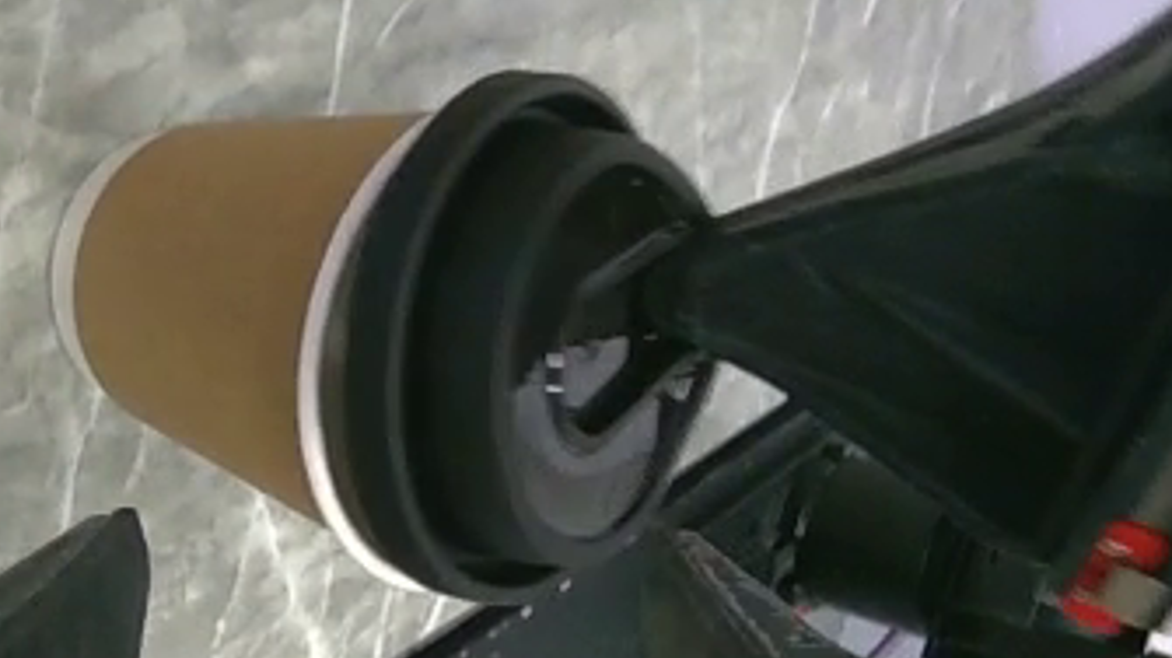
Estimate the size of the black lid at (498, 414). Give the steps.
Real size ≈ 8.7 cm
Edge pixels: (440, 589), (604, 97)
Apparent size = √((604 - 440)² + (589 - 97)²) = 519 px
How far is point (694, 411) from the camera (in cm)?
25.2
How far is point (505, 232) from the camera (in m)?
0.202
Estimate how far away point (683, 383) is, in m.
0.247
